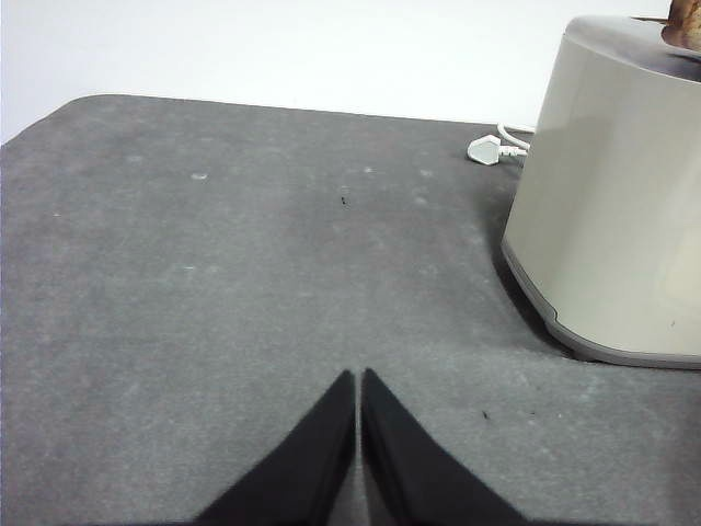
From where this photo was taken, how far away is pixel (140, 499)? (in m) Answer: The camera is 0.22 metres from pixel (140, 499).
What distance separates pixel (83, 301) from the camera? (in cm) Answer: It's roughly 32 centimetres from the lens.
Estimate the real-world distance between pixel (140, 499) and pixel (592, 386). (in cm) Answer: Approximately 25 centimetres.
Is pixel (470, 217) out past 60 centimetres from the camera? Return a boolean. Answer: False
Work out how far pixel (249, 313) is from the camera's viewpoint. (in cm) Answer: Its depth is about 33 centimetres.
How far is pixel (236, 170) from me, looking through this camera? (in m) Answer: Estimated at 0.51 metres.
